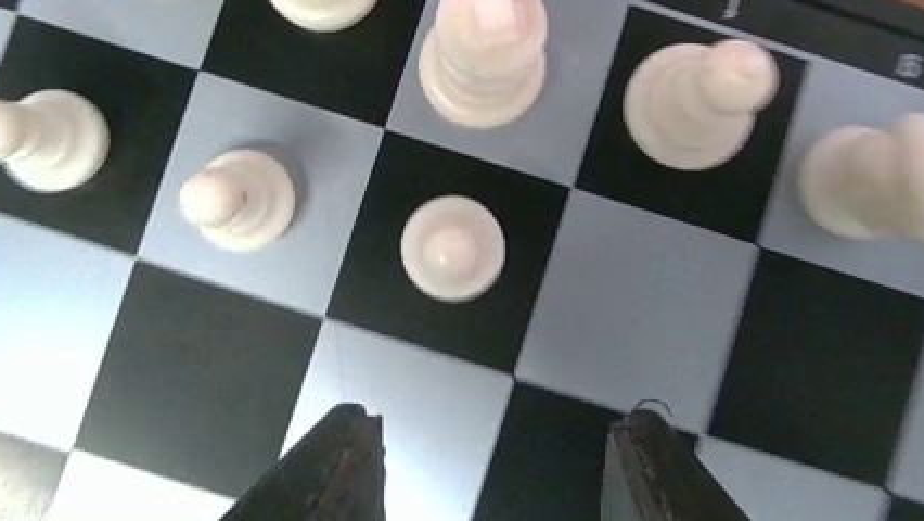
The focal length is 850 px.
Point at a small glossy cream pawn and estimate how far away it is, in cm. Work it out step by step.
Pixel: (239, 200)
Edges: (203, 238), (279, 163)
Span in the image = sqrt((279 - 203)**2 + (238 - 163)**2) = 107 px
True span ~ 1.6 cm
Distance from the camera = focal length * true span / span in the image = 850 * 1.6 / 107 = 12.7 cm
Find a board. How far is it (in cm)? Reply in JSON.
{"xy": [46, 383], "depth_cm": 13.3}
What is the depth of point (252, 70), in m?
0.137
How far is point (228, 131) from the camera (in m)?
0.136
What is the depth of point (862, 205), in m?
0.125
